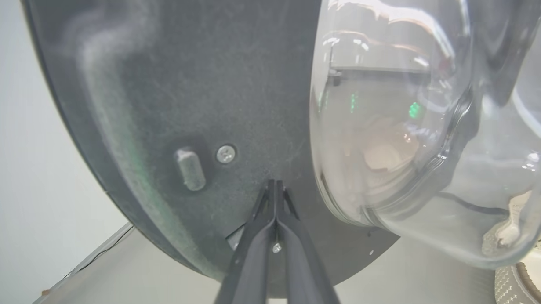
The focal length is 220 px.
Input: Estimate how far from the lens the spot at (x=133, y=246) is. A rough figure will do.
Output: 25 in.
Input: Find out if the spot at (x=66, y=269) is farther than 19 in from the camera
(Y/N)
Output: Y.
Input: Give me the range from the camera to the spot at (x=384, y=265). A rough figure will do.
Output: Approximately 18 in.
Input: What distance is the spot at (x=62, y=254) from the camera at? A rough figure will do.
Output: Estimated at 23 in.
Input: Verify: the spot at (x=131, y=280) has smaller depth from the camera than the spot at (x=122, y=245). (Y/N)
Output: Y.
